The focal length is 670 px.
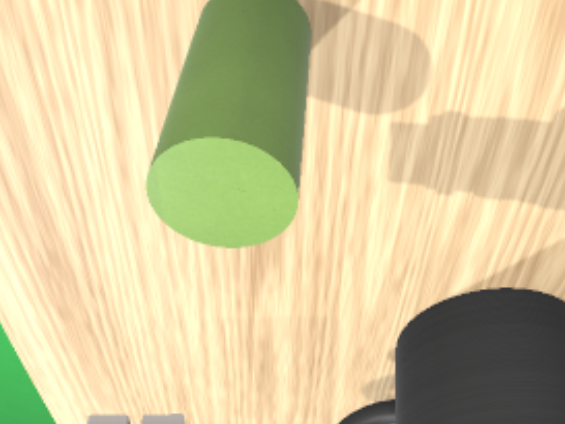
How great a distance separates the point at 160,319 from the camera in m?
0.25

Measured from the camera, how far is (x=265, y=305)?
0.775 feet

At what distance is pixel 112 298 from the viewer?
242 millimetres

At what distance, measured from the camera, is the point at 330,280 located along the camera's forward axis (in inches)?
8.78

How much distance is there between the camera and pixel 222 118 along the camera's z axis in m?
0.11

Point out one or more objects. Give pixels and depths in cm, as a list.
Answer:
- cylinder (236, 123): 11.1 cm

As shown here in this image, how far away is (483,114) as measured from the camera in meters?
0.17
